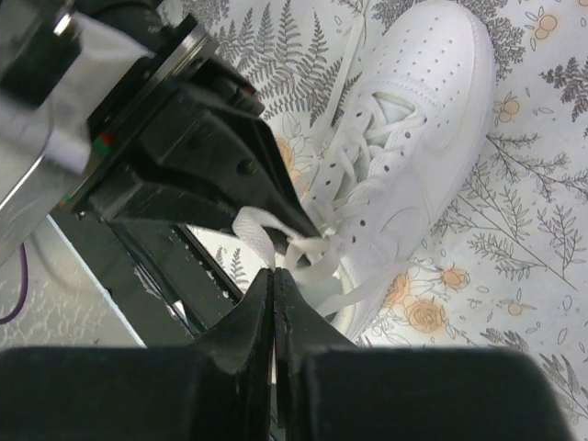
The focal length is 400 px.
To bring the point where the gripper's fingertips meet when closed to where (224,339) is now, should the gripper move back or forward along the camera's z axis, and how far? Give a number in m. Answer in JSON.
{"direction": "back", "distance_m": 0.069}

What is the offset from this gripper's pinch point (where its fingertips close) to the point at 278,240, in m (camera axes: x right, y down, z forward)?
(0.000, -0.010, 0.047)

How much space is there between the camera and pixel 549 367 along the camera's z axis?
0.299 m

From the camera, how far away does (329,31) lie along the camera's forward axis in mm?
341

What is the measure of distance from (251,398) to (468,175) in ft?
0.925

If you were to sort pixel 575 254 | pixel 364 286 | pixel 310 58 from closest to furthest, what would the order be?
pixel 364 286 < pixel 575 254 < pixel 310 58

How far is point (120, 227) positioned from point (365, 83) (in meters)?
0.312

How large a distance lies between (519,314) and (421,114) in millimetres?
172

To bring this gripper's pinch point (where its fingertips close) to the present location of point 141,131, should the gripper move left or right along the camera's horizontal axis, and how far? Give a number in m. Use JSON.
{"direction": "left", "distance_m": 0.043}

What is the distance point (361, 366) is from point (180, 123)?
113mm

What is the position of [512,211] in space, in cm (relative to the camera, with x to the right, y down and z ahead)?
(16.2, -0.6, 30.1)

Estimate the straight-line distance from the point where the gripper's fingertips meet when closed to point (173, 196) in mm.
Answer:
49

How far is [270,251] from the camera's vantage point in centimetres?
18.6

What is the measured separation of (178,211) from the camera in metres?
0.159

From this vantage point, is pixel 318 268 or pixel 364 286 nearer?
pixel 318 268

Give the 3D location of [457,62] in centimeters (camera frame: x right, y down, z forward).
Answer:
(10.2, -10.0, 25.4)

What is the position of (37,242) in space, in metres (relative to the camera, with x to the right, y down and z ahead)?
(-0.328, 0.028, 0.489)

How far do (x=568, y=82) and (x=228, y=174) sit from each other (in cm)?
26.3

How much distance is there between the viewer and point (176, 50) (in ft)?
0.426

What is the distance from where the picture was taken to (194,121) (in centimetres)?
12.9

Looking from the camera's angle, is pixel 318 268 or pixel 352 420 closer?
pixel 352 420

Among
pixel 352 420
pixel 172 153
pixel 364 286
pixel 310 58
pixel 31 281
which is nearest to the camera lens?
pixel 352 420

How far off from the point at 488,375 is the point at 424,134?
0.798 feet

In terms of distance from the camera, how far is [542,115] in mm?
291

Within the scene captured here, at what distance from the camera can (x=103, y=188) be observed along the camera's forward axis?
13.7cm

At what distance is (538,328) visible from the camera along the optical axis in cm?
30.0

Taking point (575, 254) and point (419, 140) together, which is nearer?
point (419, 140)
